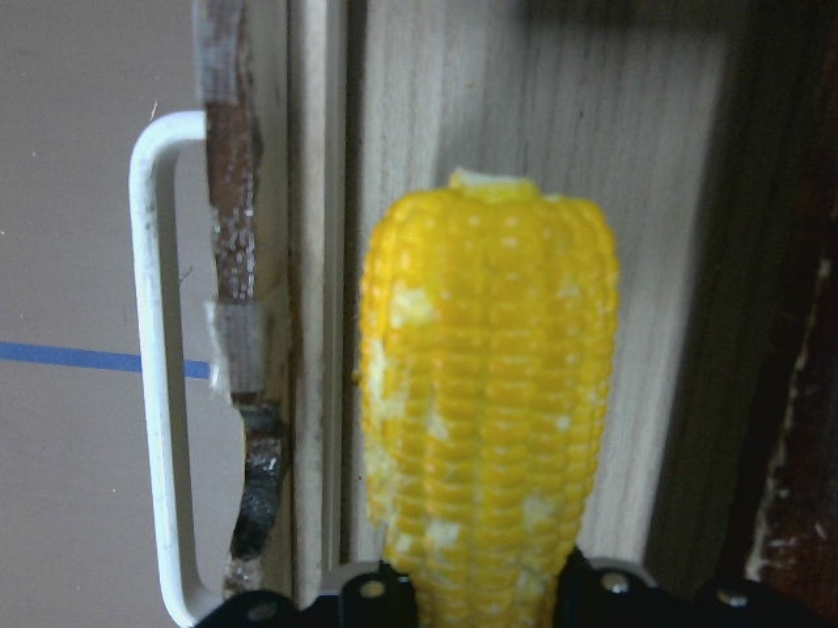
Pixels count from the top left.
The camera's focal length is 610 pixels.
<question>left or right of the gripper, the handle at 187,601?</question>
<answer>Left!</answer>
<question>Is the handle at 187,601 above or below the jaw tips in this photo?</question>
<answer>Below</answer>
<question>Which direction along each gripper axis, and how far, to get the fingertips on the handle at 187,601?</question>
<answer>Left: 0.091 m, down: 0.042 m, forward: 0.037 m</answer>
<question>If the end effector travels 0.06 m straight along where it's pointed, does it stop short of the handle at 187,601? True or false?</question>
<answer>false</answer>
